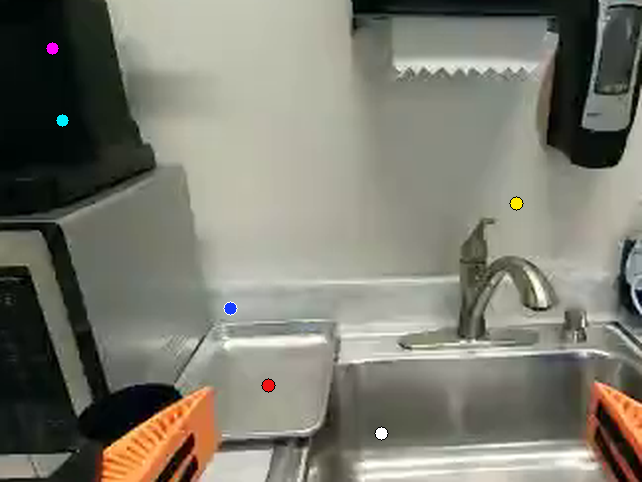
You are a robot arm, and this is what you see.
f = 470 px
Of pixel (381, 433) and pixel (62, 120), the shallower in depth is pixel (62, 120).
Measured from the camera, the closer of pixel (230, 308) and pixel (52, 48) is pixel (52, 48).
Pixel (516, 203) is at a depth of 85.9 cm.
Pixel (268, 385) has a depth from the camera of 75.0 cm.
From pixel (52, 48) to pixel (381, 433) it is 71.8 cm.
